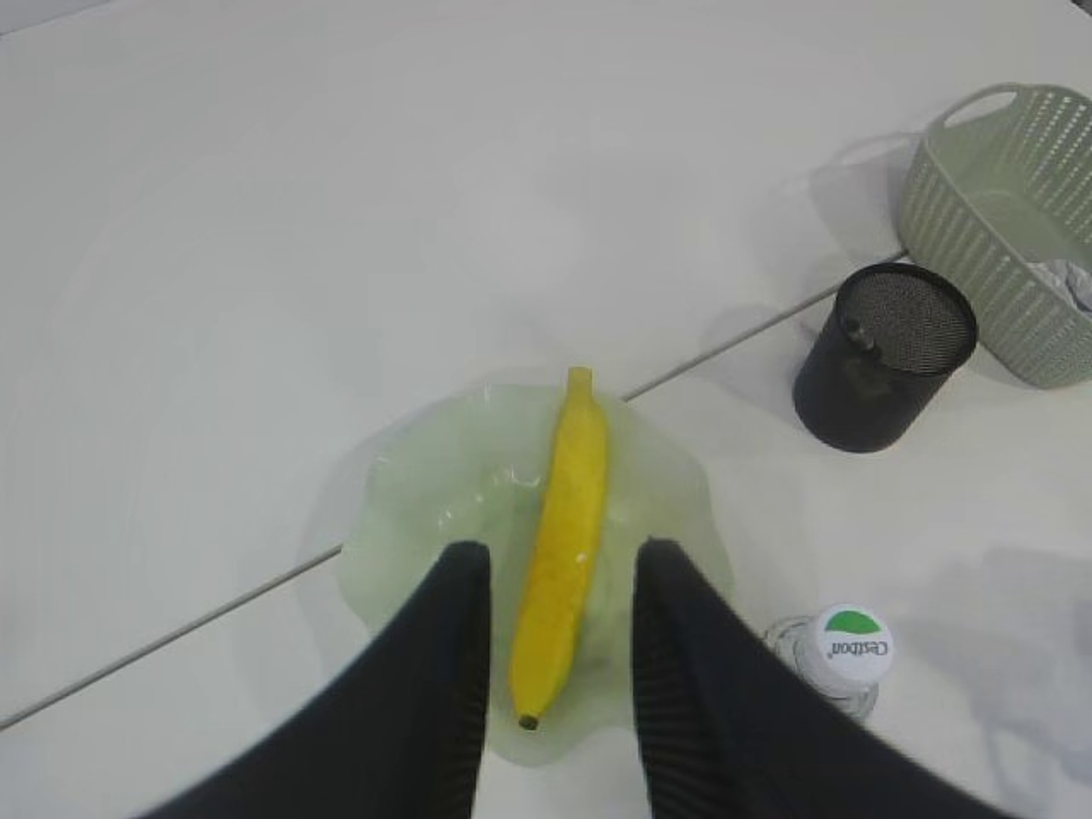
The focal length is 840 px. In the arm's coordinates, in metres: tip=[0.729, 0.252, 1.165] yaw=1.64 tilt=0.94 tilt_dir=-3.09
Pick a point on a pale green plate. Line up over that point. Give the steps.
Pale green plate: pixel (461, 476)
Going straight down, the gripper lands: below the image
Error right in the image: about -0.052 m
Error up in the image: about 0.200 m
Image right, in the arm's axes = (cos(yaw), sin(yaw)) = (cos(1.64), sin(1.64)) = (-0.069, 0.998)
Image up, in the arm's axes = (-sin(yaw), cos(yaw)) = (-0.998, -0.069)
Move = error right * image right + error up * image up = -0.052 * (-0.069, 0.998) + 0.200 * (-0.998, -0.069) = (-0.196, -0.066) m
New position = tip + move = (0.729, 0.252) + (-0.196, -0.066) = (0.533, 0.186) m
Length of the move = sqrt((-0.196)^2 + (-0.066)^2) = 0.207 m
Lined up before moving (within 0.02 m)? 0.207 >= 0.02, so no
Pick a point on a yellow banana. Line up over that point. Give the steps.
Yellow banana: pixel (570, 528)
Going straight down, the gripper lands: below the image
Error right in the image: about 0.016 m
Error up in the image: about 0.159 m
Image right, in the arm's axes = (cos(yaw), sin(yaw)) = (cos(1.64), sin(1.64)) = (-0.069, 0.998)
Image up, in the arm's axes = (-sin(yaw), cos(yaw)) = (-0.998, -0.069)
Move = error right * image right + error up * image up = 0.016 * (-0.069, 0.998) + 0.159 * (-0.998, -0.069) = (-0.160, 0.005) m
New position = tip + move = (0.729, 0.252) + (-0.160, 0.005) = (0.569, 0.257) m
Length of the move = sqrt((-0.160)^2 + 0.005^2) = 0.160 m
Lined up before moving (within 0.02 m)? 0.160 >= 0.02, so no
